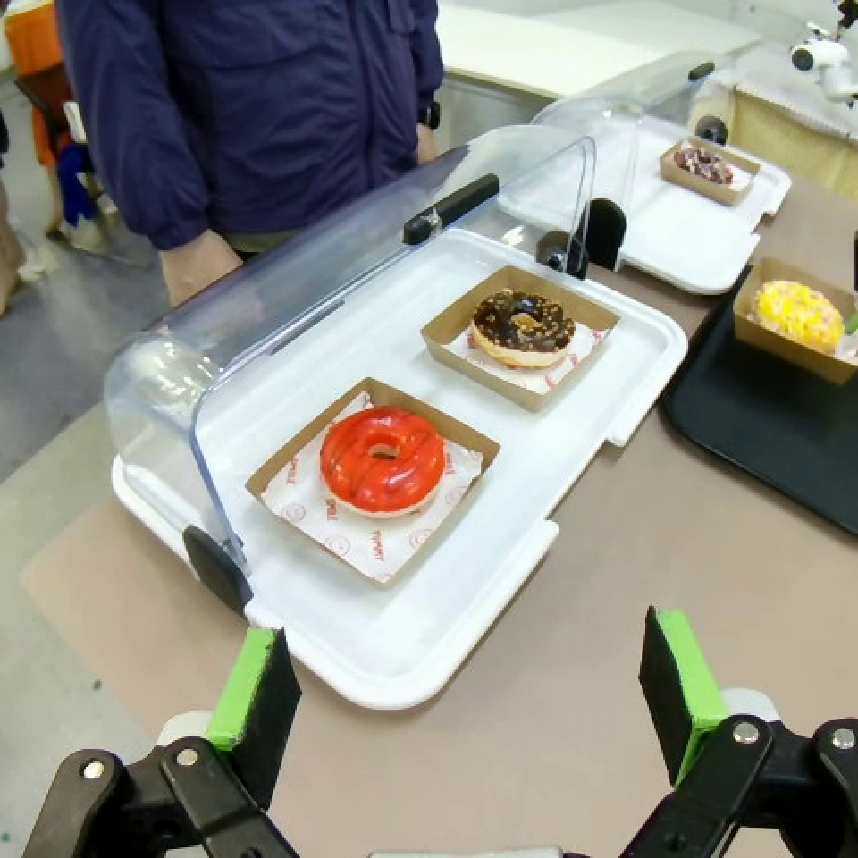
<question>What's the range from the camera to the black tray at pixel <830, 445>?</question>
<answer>0.527 metres</answer>
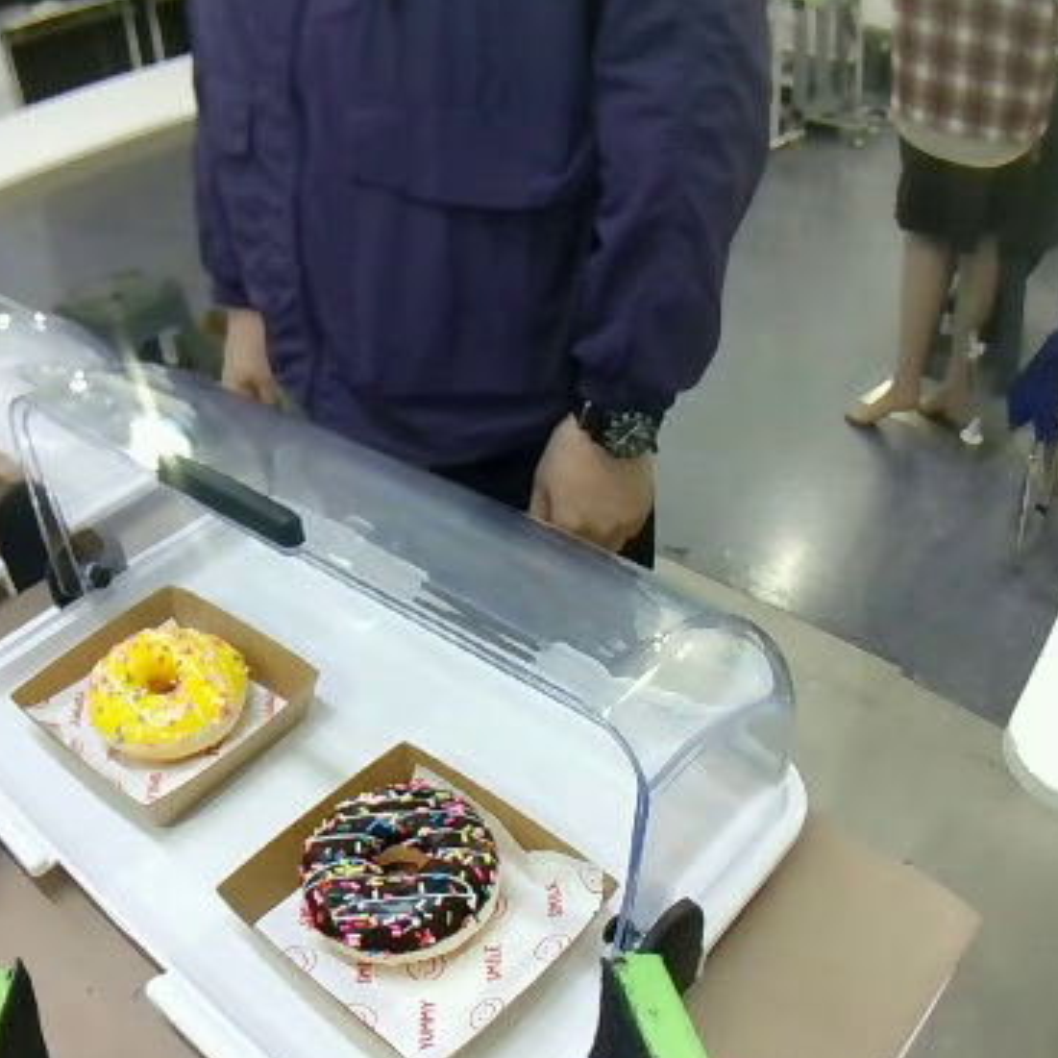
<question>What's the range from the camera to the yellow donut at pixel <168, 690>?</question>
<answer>0.604 metres</answer>
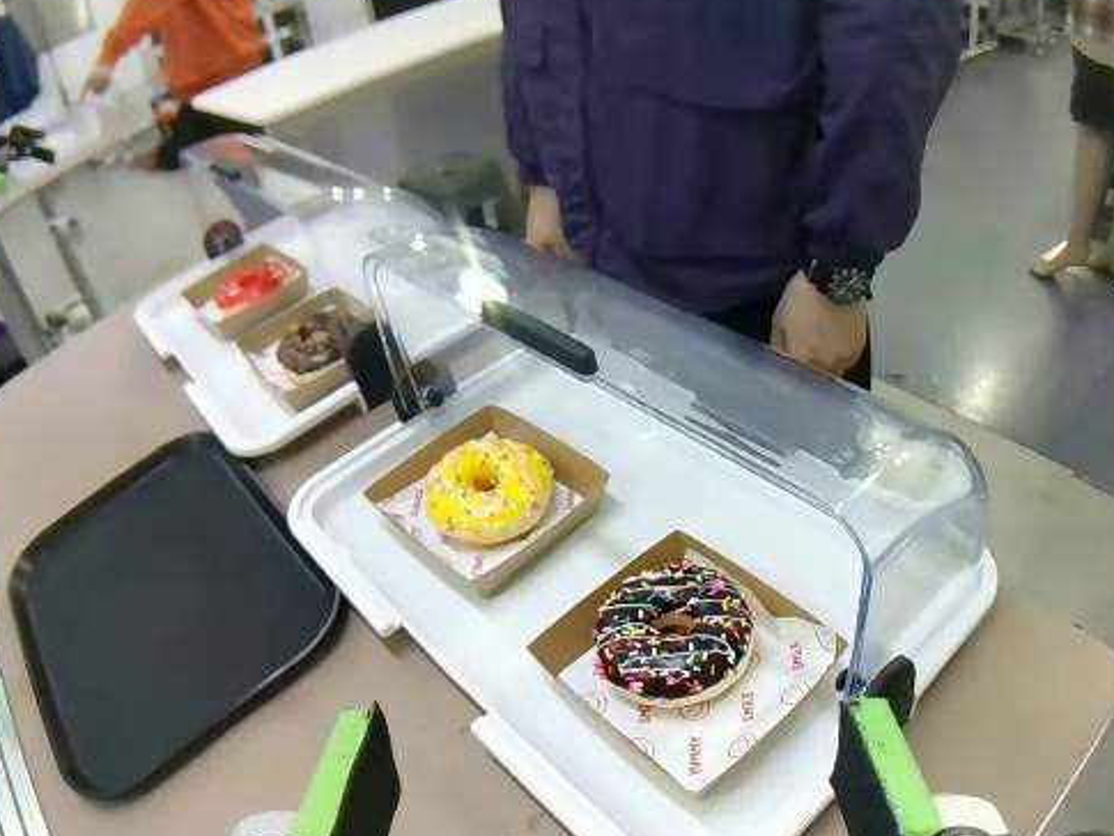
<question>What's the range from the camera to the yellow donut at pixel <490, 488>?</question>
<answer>0.603 metres</answer>
